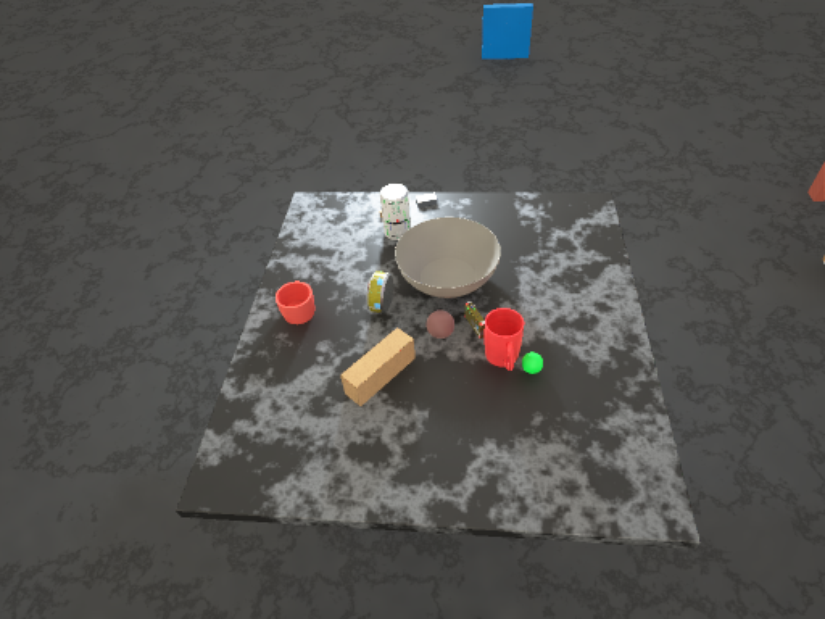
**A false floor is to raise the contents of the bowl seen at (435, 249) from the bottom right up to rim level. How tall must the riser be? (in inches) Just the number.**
3

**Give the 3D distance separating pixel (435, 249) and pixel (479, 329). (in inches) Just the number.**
10

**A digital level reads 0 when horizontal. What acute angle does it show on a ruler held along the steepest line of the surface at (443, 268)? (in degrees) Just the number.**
0

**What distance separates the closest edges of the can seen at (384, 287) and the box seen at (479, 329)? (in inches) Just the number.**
6

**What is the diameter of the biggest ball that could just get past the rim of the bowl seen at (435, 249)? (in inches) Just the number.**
9

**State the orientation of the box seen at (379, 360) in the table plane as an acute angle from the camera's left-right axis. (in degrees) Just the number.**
47

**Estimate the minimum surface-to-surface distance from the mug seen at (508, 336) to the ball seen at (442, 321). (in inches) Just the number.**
3

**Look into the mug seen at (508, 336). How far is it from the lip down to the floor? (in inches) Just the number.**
3

